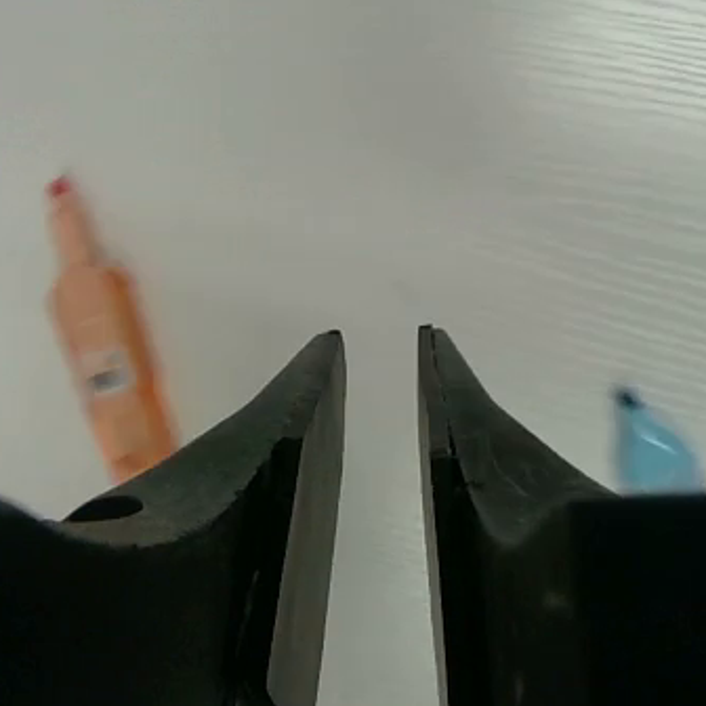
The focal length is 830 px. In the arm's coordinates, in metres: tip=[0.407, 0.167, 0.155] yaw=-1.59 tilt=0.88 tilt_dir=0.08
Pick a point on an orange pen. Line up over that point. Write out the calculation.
Orange pen: pixel (95, 307)
Spot straight below the gripper: (442, 298)
Offset right in the picture ≈ -0.115 m
Offset up in the picture ≈ -0.002 m
Picture right, in the arm's axes = (cos(yaw), sin(yaw)) = (cos(-1.59), sin(-1.59)) = (-0.019, -1.000)
Picture up, in the arm's axes = (-sin(yaw), cos(yaw)) = (1.000, -0.019)
Move = offset right × picture right + offset up × picture up = -0.115 × (-0.019, -1.000) + (-0.002) × (1.000, -0.019) = (0.000, 0.115) m
Target = tip + move = (0.407, 0.167) + (0.000, 0.115) = (0.407, 0.282) m
Distance to move = √(0.000² + 0.115²) = 0.115 m
Lined up before moving (within 0.02 m)? 0.115 ≥ 0.02, so no
